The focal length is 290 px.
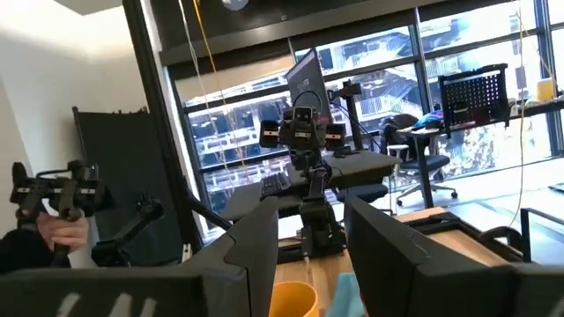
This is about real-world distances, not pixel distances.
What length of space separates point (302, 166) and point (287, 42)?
3.484 meters

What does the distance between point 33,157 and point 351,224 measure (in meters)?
3.225

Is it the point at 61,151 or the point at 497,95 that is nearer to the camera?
the point at 497,95

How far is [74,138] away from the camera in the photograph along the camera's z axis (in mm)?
2891

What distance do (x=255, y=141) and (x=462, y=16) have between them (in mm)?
3279

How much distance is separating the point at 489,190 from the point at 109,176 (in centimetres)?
416.5

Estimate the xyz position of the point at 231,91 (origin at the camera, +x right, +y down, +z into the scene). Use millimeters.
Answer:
(-779, -929, 3919)

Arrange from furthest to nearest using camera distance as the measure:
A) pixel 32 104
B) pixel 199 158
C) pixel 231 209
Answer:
pixel 199 158, pixel 32 104, pixel 231 209

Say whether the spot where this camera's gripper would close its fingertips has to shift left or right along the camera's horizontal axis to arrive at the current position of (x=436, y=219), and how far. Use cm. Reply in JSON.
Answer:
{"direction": "right", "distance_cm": 42.1}

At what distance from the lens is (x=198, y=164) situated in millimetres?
4059

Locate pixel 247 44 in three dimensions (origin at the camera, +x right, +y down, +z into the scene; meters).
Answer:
(-0.541, -1.516, 3.774)

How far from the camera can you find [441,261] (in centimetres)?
5.9

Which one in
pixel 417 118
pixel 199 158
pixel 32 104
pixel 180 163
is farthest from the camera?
pixel 199 158

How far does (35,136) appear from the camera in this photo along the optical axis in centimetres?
249.0

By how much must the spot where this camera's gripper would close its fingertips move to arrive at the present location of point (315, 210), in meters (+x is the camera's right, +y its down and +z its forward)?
(0.065, 0.123, 0.664)

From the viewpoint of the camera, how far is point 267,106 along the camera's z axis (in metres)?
3.945

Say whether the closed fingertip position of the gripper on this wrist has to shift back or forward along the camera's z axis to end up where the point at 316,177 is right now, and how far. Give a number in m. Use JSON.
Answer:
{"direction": "forward", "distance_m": 0.636}

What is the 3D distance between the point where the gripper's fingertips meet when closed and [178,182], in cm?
73.6

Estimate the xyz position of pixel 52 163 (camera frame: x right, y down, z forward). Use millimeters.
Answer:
(-2179, 44, 2608)

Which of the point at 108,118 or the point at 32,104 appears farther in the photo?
the point at 108,118

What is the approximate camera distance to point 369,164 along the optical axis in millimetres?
1228

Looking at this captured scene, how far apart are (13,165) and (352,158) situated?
272.2cm

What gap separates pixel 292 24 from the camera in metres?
3.727

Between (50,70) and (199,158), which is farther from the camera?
(199,158)

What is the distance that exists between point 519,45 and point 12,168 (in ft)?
19.155

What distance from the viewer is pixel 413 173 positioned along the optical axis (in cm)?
349.2

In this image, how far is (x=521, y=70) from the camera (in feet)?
12.619
